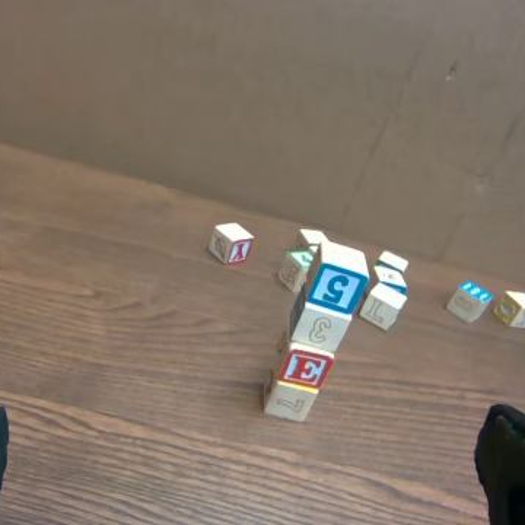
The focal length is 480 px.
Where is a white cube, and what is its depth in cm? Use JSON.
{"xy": [384, 305], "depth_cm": 45.1}
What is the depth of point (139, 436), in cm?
28.5
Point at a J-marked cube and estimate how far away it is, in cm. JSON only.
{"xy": [231, 241], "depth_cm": 47.1}
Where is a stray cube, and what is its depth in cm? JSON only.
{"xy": [516, 308], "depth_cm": 52.3}
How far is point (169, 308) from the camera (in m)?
0.400
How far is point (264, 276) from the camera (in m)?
0.486
